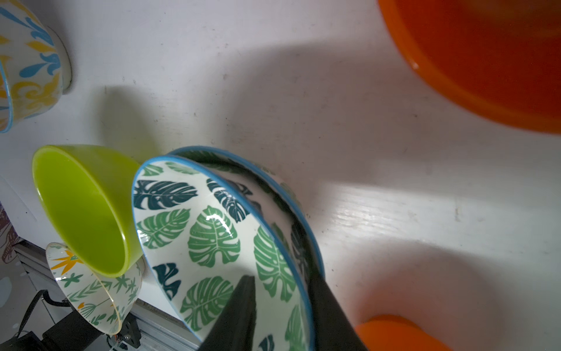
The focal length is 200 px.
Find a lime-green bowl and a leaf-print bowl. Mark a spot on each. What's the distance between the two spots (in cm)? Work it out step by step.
Lime-green bowl: pixel (92, 168), depth ≈ 13.7 cm
Leaf-print bowl: pixel (115, 299), depth ≈ 20.3 cm
Difference across the image ≈ 13.0 cm
Depth difference = 20.3 − 13.7 = 6.6 cm
Total distance = √(difference across the image² + depth difference²) = √(13.0² + 6.6²) = 14.6 cm
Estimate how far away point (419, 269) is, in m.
0.130
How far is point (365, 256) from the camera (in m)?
0.142
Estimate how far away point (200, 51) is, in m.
0.136
